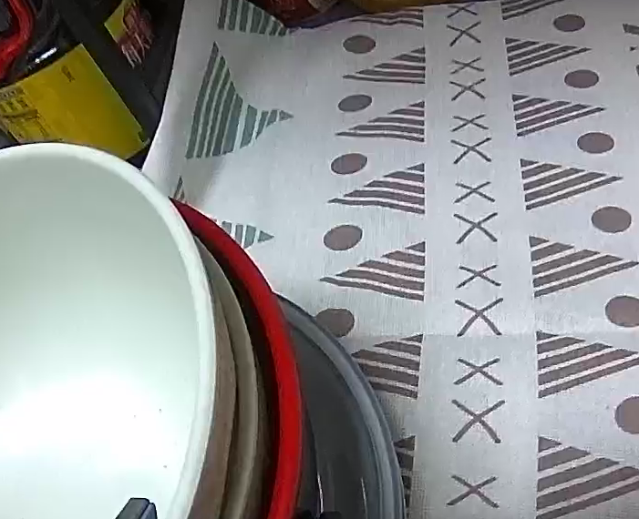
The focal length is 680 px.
greyish dish in frame:
Yep.
lens-to-surface at column 42, row 175 distance:
15.2 cm.
depth at the surface at column 483, row 243:
28.9 cm.
pixel of the patterned cloth:
column 623, row 265
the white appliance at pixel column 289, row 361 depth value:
No white appliance in view.
